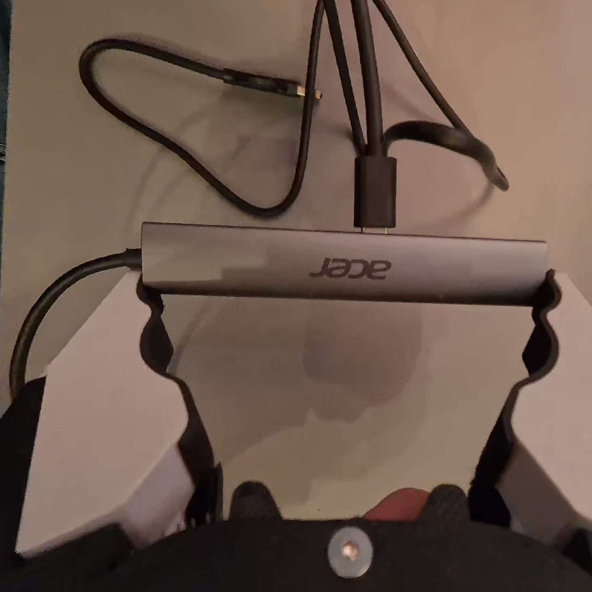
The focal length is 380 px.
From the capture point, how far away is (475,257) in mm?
109

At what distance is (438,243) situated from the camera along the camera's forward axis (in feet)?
0.360

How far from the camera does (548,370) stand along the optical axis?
0.076m

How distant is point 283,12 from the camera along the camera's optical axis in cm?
21.4

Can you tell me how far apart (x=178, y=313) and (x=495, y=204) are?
7.12 inches

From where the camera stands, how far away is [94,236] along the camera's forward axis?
0.213 metres

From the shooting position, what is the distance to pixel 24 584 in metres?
0.056

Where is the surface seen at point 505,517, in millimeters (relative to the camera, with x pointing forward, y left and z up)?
(173, -103, -109)

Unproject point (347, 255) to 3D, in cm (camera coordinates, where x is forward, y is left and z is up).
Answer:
(11.2, -1.6, 1.2)

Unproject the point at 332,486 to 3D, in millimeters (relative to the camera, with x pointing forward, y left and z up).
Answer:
(192, -21, -97)

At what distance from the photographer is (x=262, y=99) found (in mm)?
212

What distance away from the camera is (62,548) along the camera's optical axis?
5.9 cm

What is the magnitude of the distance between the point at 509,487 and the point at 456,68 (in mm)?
223

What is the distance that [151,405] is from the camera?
79mm
